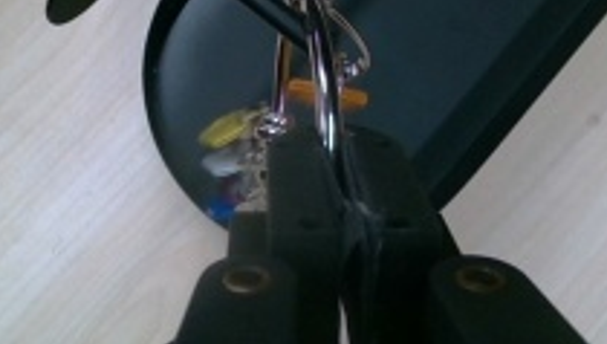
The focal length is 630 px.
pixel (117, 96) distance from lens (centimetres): 28
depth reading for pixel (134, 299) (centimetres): 29
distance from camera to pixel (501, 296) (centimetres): 7
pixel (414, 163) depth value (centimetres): 30
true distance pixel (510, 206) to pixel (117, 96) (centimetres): 19
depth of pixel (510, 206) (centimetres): 31
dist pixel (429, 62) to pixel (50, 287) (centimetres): 20
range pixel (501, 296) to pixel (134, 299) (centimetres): 24
